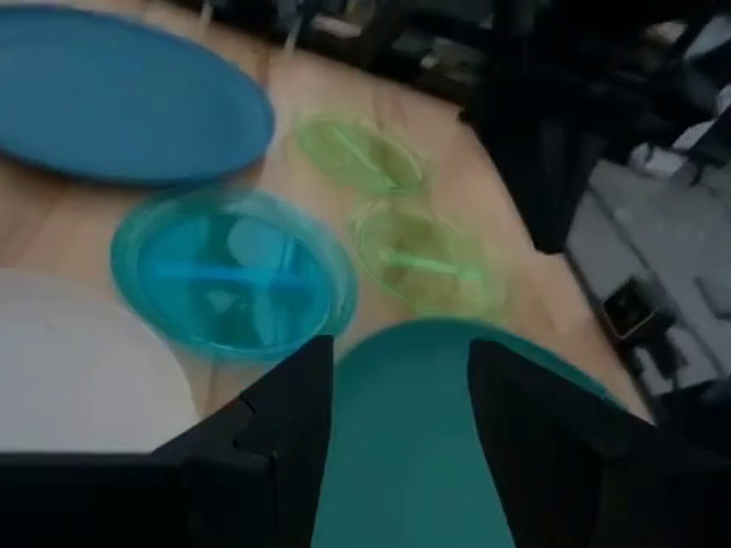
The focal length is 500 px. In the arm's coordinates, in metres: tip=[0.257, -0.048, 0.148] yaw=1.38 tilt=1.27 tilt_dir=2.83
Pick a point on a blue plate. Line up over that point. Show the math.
Blue plate: at (95, 96)
Where the gripper would land: below the image
Gap right in the image ≈ -0.200 m
Gap up in the image ≈ 0.337 m
Image right, in the arm's axes = (cos(yaw), sin(yaw)) = (cos(1.38), sin(1.38)) = (0.190, 0.982)
Image up, in the arm's axes = (-sin(yaw), cos(yaw)) = (-0.982, 0.190)
Move = gap right × image right + gap up × image up = -0.200 × (0.190, 0.982) + 0.337 × (-0.982, 0.190) = (-0.369, -0.132) m
New position = tip + move = (0.257, -0.048) + (-0.369, -0.132) = (-0.112, -0.180) m
Distance to move = √((-0.369)² + (-0.132)²) = 0.392 m
Already lined up (within 0.02 m)? 0.392 ≥ 0.02, so no
